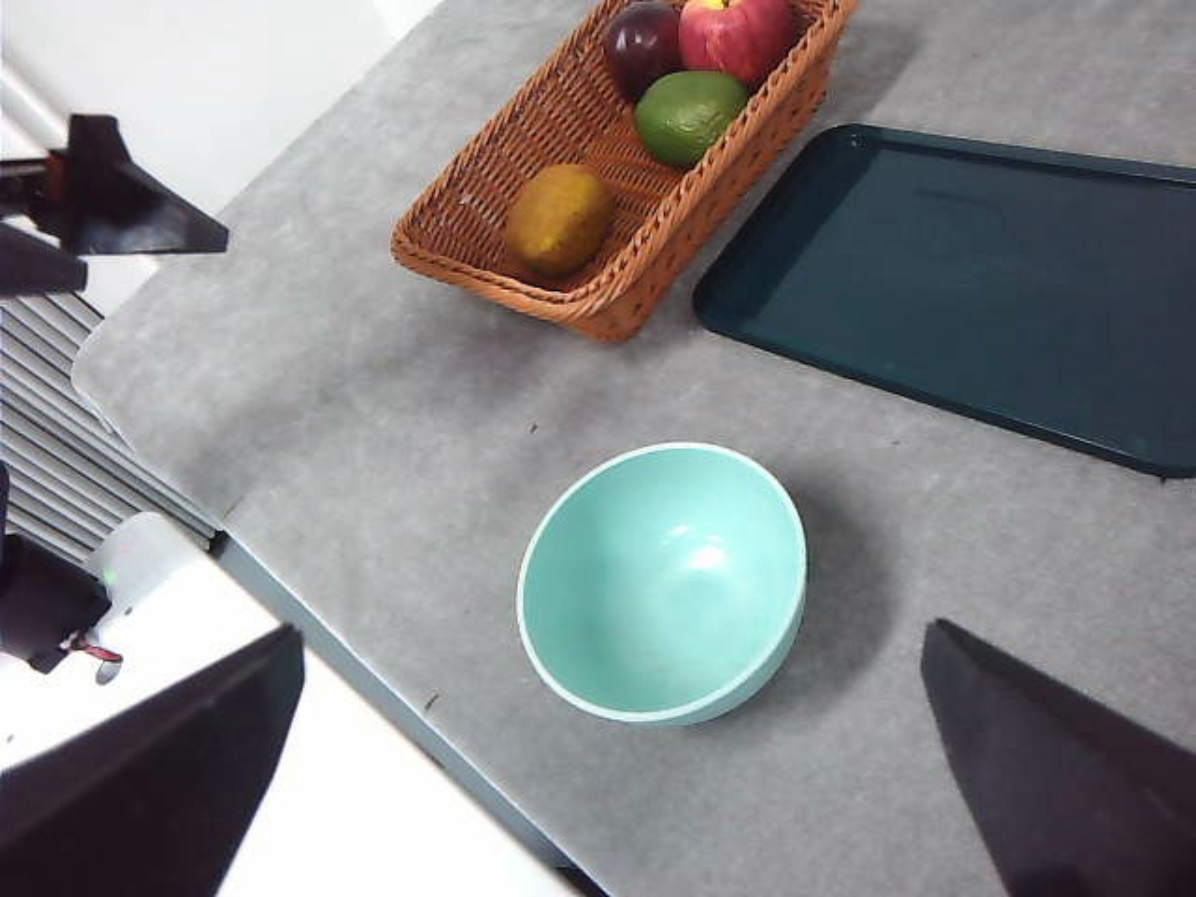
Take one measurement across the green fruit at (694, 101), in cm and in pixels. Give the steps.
True span ≈ 6.1 cm
Opposite edges: (649, 150), (721, 72)
Span in the image = sqrt((721 - 649)^2 + (150 - 72)^2) = 106 px
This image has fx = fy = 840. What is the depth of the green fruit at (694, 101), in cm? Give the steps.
Depth = focal length * true span / span in the image = 840 * 6.1 / 106 = 48.3 cm
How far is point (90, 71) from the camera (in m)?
1.218
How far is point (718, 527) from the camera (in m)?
0.381
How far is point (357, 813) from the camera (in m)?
0.390
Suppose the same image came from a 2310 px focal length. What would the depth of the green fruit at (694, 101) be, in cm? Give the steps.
Depth = focal length * true span / span in the image = 2310 * 6.1 / 106 = 132.9 cm
